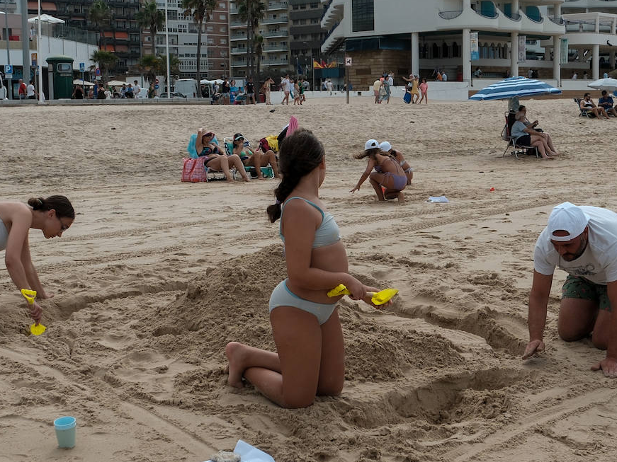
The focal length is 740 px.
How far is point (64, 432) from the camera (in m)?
3.252
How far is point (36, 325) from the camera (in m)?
4.766
